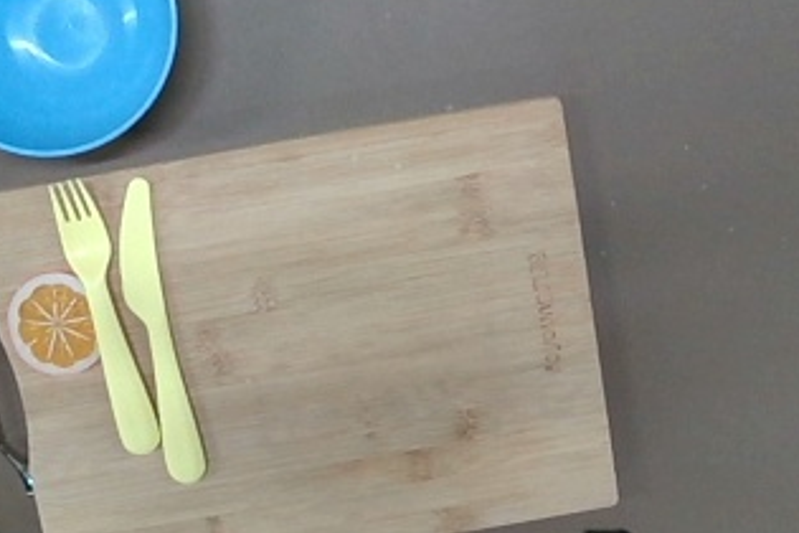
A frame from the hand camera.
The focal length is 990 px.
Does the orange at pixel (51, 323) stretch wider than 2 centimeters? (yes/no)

yes

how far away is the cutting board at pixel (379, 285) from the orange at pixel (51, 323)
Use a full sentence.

The distance of the orange at pixel (51, 323) from the cutting board at pixel (379, 285) is about 18.3 centimeters.

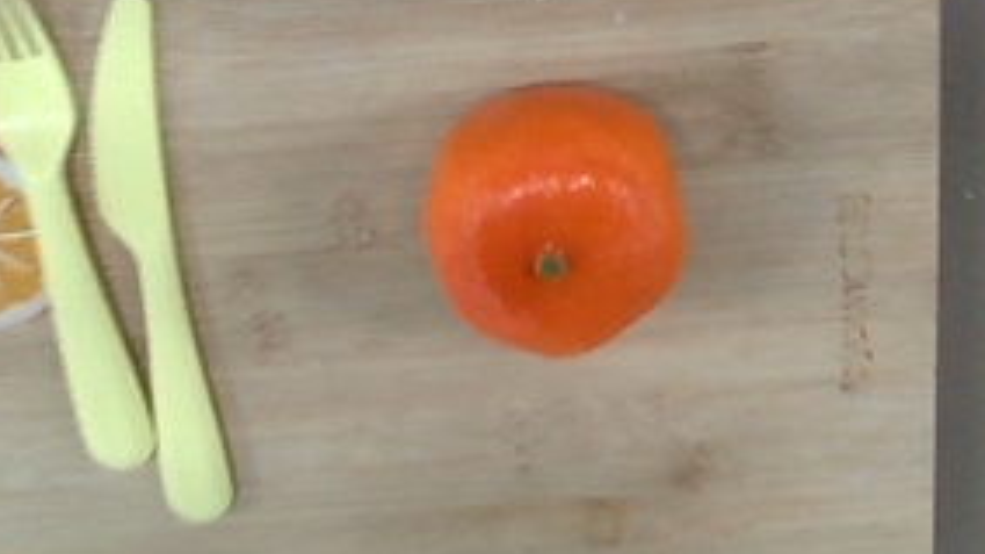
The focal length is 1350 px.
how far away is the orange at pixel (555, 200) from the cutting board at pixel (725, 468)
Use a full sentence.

The distance of the cutting board at pixel (725, 468) from the orange at pixel (555, 200) is about 13.9 centimeters.

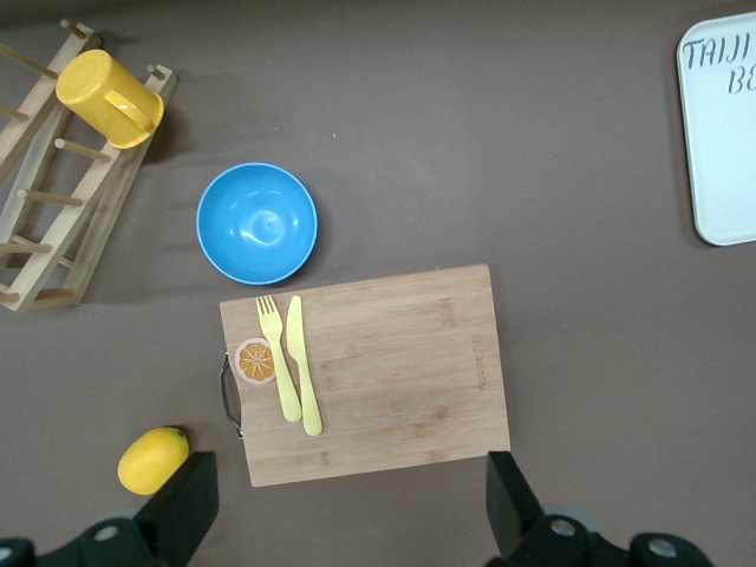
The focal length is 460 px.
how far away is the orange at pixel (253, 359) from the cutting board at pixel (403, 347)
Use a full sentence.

The distance of the cutting board at pixel (403, 347) from the orange at pixel (253, 359) is about 18.3 centimeters.

